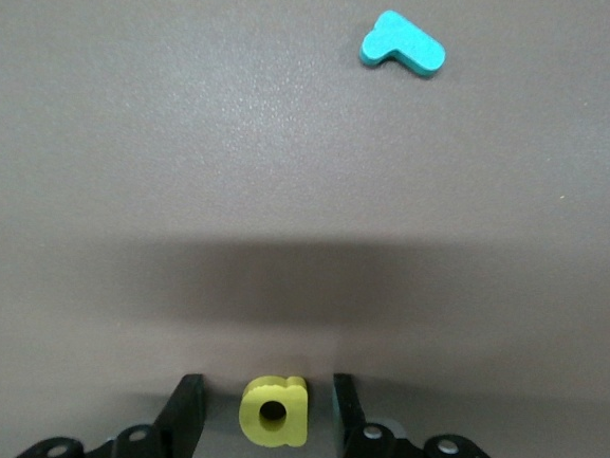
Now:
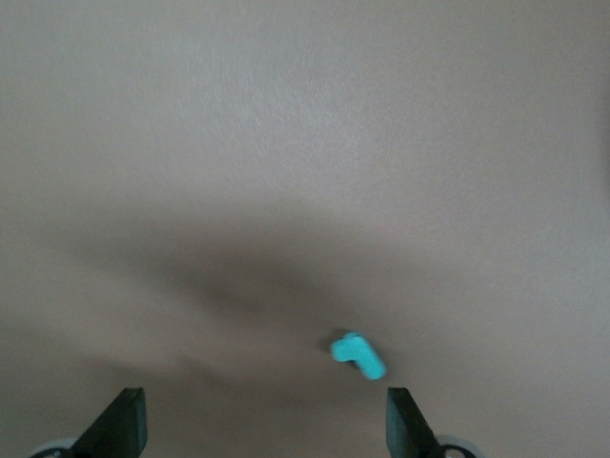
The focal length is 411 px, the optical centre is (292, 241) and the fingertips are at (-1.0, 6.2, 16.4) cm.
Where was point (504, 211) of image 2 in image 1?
out of view
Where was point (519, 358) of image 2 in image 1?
out of view
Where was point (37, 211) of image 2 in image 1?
out of view
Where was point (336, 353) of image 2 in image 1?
[368, 52]
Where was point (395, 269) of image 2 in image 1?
out of view
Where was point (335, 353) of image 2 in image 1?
[366, 53]
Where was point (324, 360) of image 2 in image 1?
[355, 80]
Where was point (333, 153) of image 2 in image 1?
out of view
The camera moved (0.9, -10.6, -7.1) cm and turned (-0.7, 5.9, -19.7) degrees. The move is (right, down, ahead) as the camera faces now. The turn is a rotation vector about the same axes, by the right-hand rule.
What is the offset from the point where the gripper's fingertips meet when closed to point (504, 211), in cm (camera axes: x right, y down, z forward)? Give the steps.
Same point in image 1: out of view, so can't triangulate
Estimated depth ≈ 19.9 cm
Right of the camera = (x - centre x) · depth / focal length = (504 - 292) · 19.9 / 411 = 10.3 cm
Down from the camera = (y - centre y) · depth / focal length = (211 - 241) · 19.9 / 411 = -1.5 cm
Offset = (right, down, depth) - fingertips = (10.3, -1.5, 19.9) - (-1.0, 6.2, 16.4) = (11.3, -7.7, 3.5) cm
If I closed now, would that point be between the fingertips? no
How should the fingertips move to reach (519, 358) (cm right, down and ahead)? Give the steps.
Same point in image 1: out of view, so can't triangulate
Estimated depth ≈ 21.1 cm
Right of the camera = (x - centre x) · depth / focal length = (519 - 292) · 21.1 / 411 = 11.7 cm
Down from the camera = (y - centre y) · depth / focal length = (358 - 241) · 21.1 / 411 = 6.0 cm
Offset = (right, down, depth) - fingertips = (11.7, 6.0, 21.1) - (-1.0, 6.2, 16.4) = (12.7, -0.2, 4.7) cm
If I closed now, would that point be between the fingertips? no
